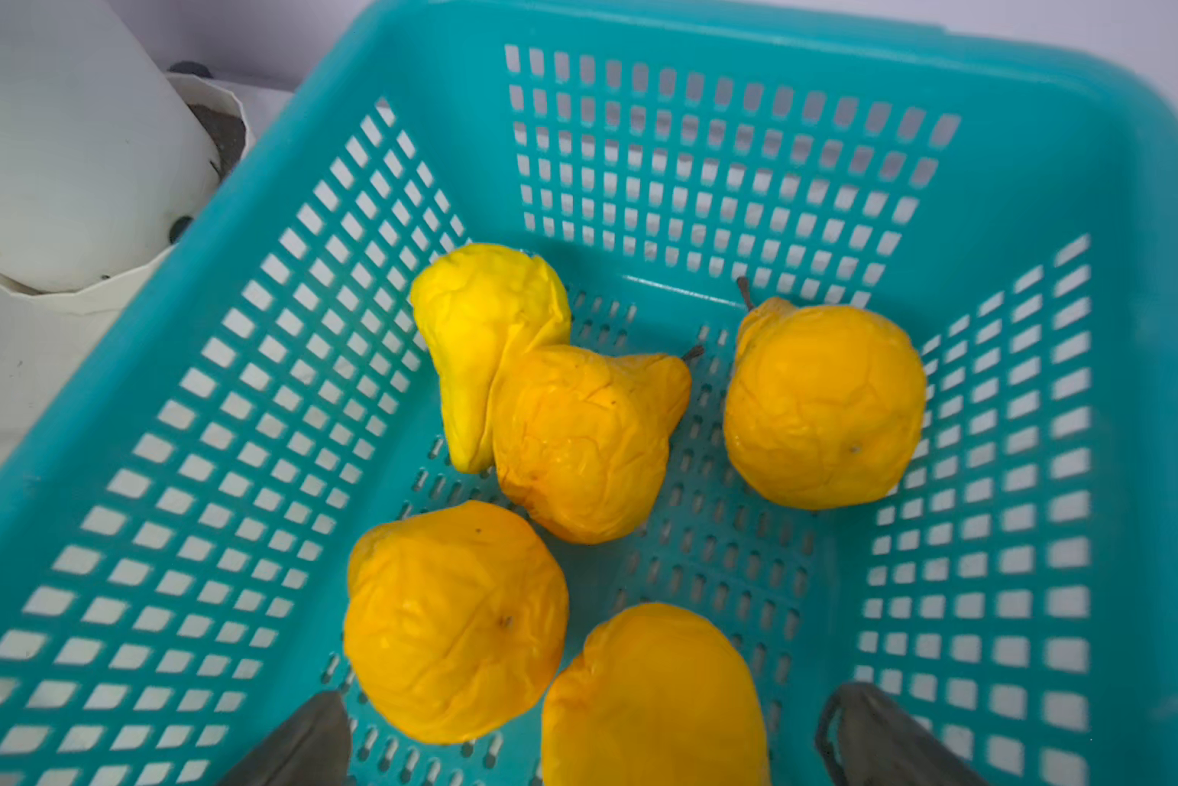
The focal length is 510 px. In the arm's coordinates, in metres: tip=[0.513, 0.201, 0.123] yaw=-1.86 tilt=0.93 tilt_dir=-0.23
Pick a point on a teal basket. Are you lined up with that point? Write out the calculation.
Teal basket: at (951, 182)
Where the gripper would land if it went straight down: (604, 713)
Gap right in the image: about 0.121 m
Gap up in the image: about 0.151 m
Image right, in the arm's axes = (cos(yaw), sin(yaw)) = (cos(-1.86), sin(-1.86)) = (-0.285, -0.958)
Image up, in the arm's axes = (-sin(yaw), cos(yaw)) = (0.958, -0.285)
Move = gap right * image right + gap up * image up = 0.121 * (-0.285, -0.958) + 0.151 * (0.958, -0.285) = (0.110, -0.159) m
Target = tip + move = (0.513, 0.201) + (0.110, -0.159) = (0.623, 0.042) m
Length of the move = sqrt(0.110^2 + (-0.159)^2) = 0.193 m
Lined up (within 0.02 m)? 0.193 >= 0.02, so no
